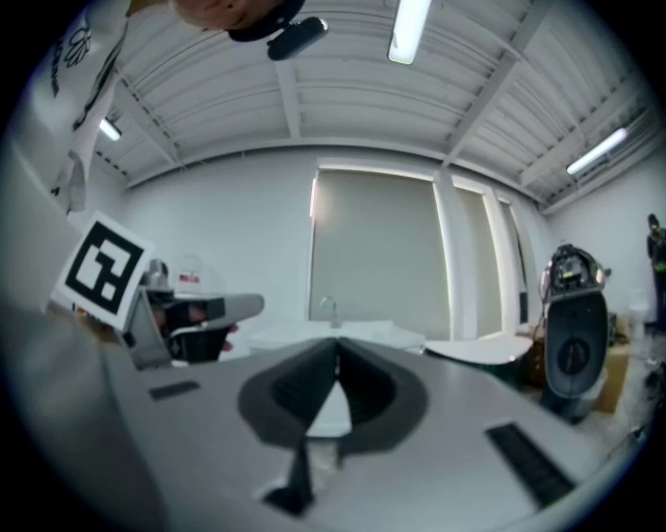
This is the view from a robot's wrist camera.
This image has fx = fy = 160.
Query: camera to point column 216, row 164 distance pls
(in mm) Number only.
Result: 1595
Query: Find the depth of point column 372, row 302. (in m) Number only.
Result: 1.445
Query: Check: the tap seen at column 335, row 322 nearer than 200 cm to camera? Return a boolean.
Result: True
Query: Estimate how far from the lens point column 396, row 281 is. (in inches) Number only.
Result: 59.1
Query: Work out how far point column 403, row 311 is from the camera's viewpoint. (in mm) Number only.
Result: 1437
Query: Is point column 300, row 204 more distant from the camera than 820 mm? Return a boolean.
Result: True
